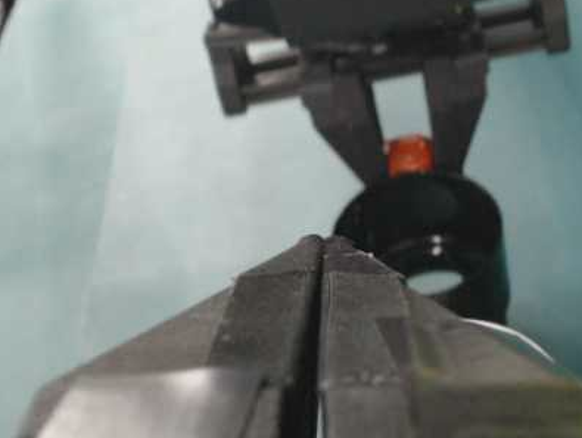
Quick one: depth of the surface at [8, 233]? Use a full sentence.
The surface at [8, 233] appears at a camera distance of 57.6 centimeters.
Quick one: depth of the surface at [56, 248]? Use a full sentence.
The surface at [56, 248] appears at a camera distance of 55.3 centimeters.
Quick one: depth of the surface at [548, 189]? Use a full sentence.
The surface at [548, 189] appears at a camera distance of 48.5 centimeters.
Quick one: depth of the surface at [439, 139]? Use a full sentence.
The surface at [439, 139] appears at a camera distance of 38.8 centimeters.
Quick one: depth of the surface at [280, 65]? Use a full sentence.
The surface at [280, 65] appears at a camera distance of 38.2 centimeters.
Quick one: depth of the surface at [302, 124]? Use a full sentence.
The surface at [302, 124] appears at a camera distance of 58.1 centimeters.
